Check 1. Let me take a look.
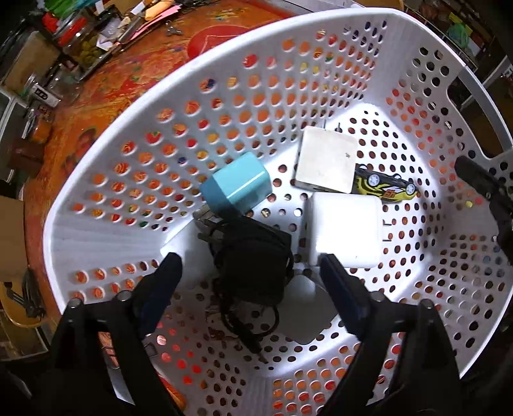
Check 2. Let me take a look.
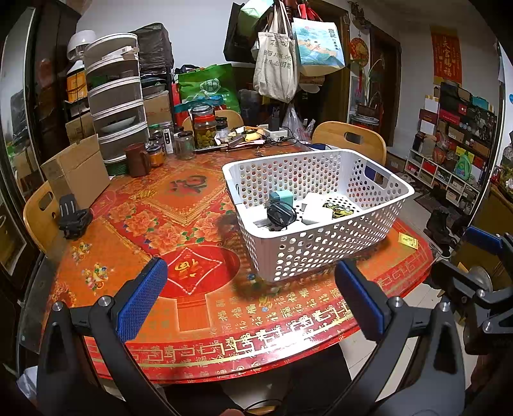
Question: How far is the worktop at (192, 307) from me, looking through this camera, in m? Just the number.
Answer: 0.256

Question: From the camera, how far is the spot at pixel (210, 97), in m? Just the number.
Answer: 1.124

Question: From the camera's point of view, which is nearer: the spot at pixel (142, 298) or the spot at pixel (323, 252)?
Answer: spot at pixel (142, 298)

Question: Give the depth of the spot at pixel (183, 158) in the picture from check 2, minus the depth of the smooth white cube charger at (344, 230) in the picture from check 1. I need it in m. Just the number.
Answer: 0.608

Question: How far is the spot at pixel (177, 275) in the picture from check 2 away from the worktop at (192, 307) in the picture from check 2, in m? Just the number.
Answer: 0.070

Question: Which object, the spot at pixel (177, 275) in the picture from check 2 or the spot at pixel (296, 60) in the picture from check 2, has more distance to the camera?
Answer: spot at pixel (296, 60) in the picture from check 2

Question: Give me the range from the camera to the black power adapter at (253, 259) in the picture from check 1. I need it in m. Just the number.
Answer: 0.133

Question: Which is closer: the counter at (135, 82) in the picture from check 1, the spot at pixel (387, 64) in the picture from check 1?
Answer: spot at pixel (387, 64) in the picture from check 1

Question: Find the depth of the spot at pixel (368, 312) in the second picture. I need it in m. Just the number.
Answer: 0.066

